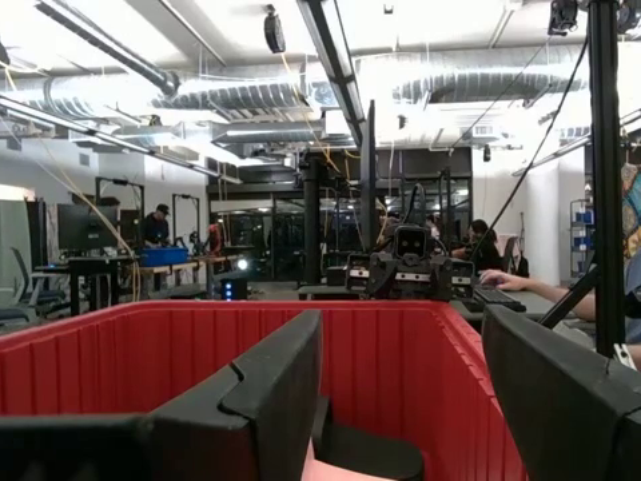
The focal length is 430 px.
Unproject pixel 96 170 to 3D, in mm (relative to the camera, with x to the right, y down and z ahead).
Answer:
(-2809, -884, 5710)

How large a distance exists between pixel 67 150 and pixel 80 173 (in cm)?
31.9

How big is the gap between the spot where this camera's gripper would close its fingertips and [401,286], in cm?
52.0

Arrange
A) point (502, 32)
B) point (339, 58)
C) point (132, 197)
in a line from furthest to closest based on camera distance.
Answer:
1. point (132, 197)
2. point (502, 32)
3. point (339, 58)

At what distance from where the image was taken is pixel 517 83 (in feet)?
13.44

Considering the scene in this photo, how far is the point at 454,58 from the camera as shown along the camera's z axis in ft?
13.43

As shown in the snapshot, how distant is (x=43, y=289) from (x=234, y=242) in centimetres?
236.2

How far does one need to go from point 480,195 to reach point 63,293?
5034mm

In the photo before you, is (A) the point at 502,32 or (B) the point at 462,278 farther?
(A) the point at 502,32

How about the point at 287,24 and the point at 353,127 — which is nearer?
the point at 287,24

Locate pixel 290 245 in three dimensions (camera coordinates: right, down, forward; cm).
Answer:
(-41.2, 6.8, 622.1)

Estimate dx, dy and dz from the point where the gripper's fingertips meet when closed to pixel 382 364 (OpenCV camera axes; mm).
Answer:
(63, 143, 456)

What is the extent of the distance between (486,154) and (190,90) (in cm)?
374.3

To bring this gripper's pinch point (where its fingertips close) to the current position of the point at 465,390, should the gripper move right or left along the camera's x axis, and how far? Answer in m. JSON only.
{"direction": "right", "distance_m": 0.095}

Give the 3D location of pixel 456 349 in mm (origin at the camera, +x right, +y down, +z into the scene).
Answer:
(117, 94, 363)

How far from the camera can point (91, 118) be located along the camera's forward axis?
5.03m

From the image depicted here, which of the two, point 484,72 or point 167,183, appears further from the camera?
point 167,183

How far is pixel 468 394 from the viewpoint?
32.0cm

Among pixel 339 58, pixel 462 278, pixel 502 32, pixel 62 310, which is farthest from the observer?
pixel 62 310

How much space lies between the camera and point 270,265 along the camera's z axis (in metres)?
6.22

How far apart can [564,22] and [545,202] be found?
259.2 centimetres

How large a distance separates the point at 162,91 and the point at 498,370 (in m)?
5.16

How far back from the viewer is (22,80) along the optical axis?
15.145ft

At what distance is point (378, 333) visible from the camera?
0.57 m

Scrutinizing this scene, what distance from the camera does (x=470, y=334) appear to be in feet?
1.24

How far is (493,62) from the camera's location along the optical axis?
4.02 meters

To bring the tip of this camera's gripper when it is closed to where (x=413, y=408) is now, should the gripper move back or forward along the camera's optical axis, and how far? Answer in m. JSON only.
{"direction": "forward", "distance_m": 0.433}
